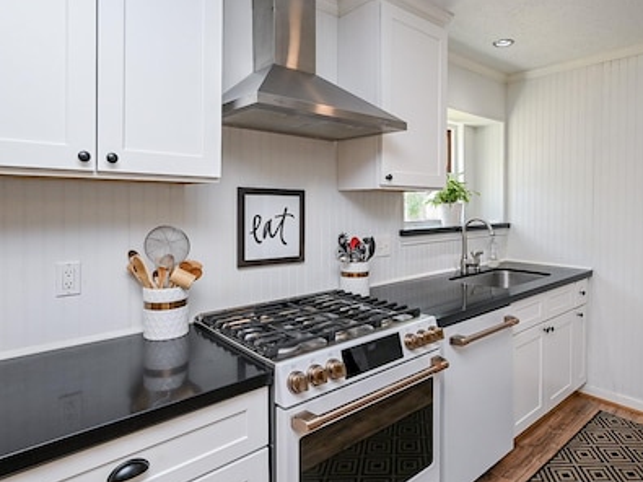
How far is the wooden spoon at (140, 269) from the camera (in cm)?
152.8
